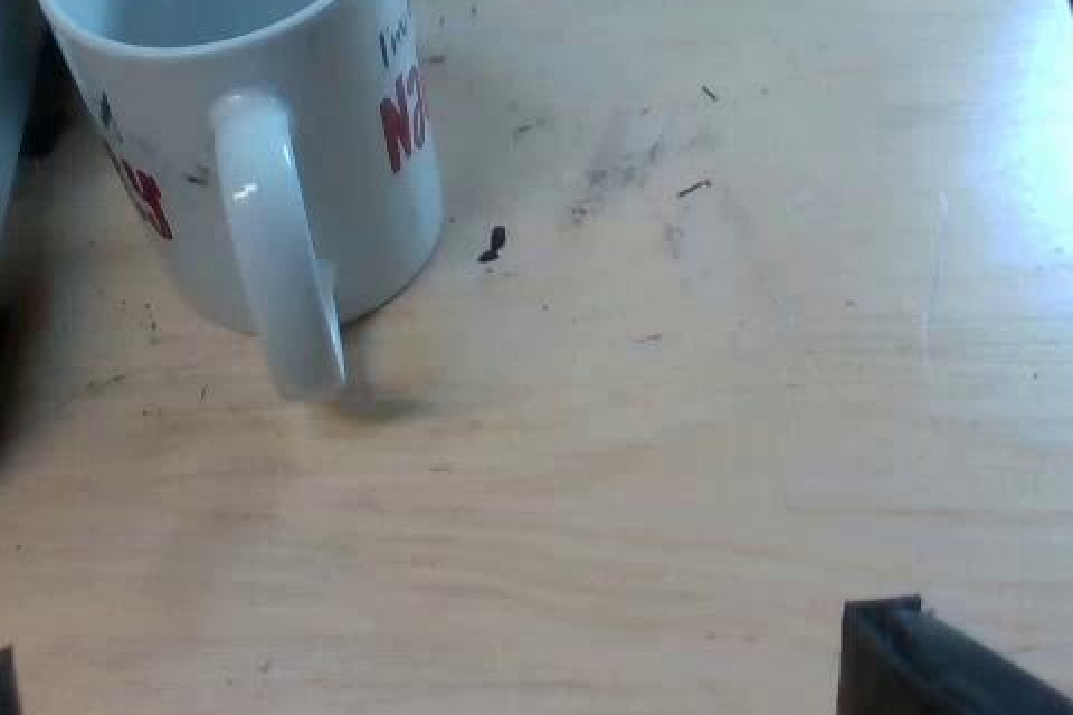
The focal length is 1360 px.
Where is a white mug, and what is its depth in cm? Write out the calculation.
Position in the image: (224, 1)
Edges: (109, 149), (422, 96)
Span in pixels = sqrt((422 - 109)^2 + (149 - 96)^2) = 317 px
Physical span ≈ 7.7 cm
Distance from the camera = focal length * physical span / span in pixels = 1360 * 7.7 / 317 = 33.0 cm
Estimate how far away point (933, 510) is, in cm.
30.5
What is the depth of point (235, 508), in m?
0.335
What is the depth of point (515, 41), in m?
0.418
